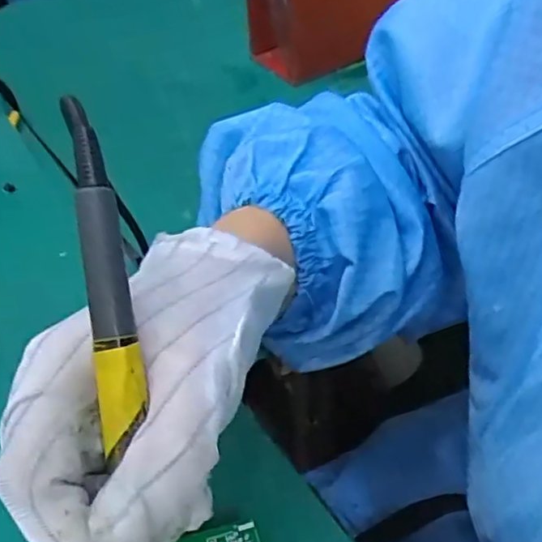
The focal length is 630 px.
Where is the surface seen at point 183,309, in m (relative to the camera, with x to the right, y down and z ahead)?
(-0.029, 0.013, 0.212)

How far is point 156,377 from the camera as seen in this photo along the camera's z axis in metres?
0.198

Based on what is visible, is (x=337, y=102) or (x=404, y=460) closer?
(x=337, y=102)

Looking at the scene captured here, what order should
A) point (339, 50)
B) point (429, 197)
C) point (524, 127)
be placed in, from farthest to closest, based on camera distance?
point (339, 50)
point (429, 197)
point (524, 127)

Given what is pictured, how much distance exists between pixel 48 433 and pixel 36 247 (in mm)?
256

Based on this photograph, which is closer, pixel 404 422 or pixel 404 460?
pixel 404 460

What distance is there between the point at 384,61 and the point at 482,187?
0.115 m

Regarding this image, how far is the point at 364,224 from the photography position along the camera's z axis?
28.7 centimetres

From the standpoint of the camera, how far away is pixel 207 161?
346 millimetres

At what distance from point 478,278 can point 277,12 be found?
43.9 cm

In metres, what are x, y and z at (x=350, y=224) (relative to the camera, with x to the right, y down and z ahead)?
(0.036, -0.020, 0.281)

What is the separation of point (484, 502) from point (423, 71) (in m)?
0.214

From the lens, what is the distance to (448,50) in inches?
12.43

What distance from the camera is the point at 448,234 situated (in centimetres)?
35.0

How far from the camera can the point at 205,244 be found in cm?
23.9

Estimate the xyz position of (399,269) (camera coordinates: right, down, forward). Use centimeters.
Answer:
(6.1, 0.0, 29.8)

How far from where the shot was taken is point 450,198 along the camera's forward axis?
34.1cm

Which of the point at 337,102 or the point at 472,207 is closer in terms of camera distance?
the point at 472,207

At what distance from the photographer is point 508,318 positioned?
28.2 cm

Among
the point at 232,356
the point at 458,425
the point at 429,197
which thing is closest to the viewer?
the point at 232,356

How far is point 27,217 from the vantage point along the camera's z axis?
1.439ft

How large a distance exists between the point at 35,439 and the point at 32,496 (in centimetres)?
1.6

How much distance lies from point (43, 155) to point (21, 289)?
0.134 m
